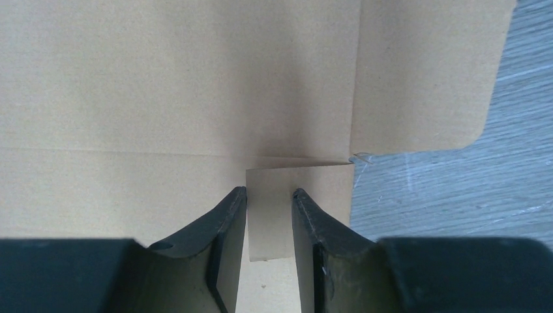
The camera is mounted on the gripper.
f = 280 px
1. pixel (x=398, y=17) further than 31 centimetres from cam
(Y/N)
N.
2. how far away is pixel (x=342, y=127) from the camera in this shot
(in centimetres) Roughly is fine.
Roughly 15 centimetres.
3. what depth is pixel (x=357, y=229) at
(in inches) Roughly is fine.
Roughly 6 inches.
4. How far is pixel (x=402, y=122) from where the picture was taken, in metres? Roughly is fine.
Roughly 0.14 metres.
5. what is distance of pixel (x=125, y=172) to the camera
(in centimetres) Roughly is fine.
Roughly 17 centimetres.
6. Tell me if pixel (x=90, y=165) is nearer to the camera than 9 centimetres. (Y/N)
N.
